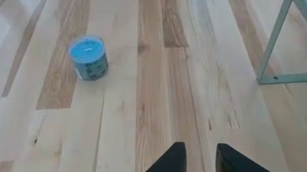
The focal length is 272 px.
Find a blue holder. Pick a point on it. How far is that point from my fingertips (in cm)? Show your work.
Where the fingertips would meet: pixel (202, 153), depth ≈ 10.9 cm
Blue holder: pixel (88, 57), depth ≈ 36.6 cm
Ahead = object depth − fingertip depth = 36.6 − 10.9 = 25.7 cm
Right of the fingertips ≈ -12.9 cm
Down from the fingertips ≈ -8.7 cm
Total distance = √(ahead² + right² + down²) = √(25.7² + (-12.9)² + (-8.7)²) = 30.0 cm
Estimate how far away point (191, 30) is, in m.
0.46
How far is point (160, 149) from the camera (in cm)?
32.0
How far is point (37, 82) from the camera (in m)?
0.38
